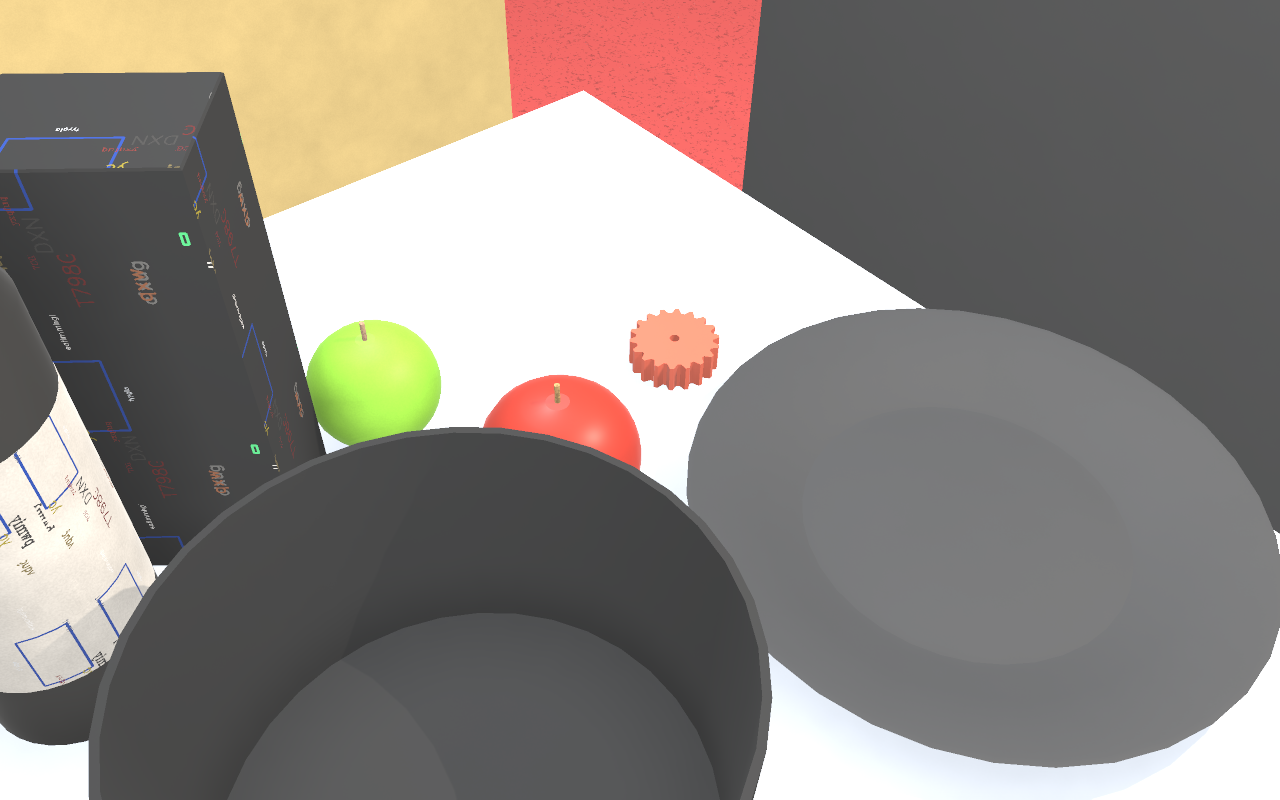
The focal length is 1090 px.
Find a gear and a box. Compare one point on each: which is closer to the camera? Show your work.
Gear: at (673, 349), depth ≈ 58.0 cm
Box: at (154, 289), depth ≈ 38.3 cm
Depths: 38.3 < 58.0
Closer: box
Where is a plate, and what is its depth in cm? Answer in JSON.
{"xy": [989, 537], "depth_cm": 51.0}
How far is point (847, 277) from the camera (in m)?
0.65
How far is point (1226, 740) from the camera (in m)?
0.44
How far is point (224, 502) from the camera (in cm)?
46.5
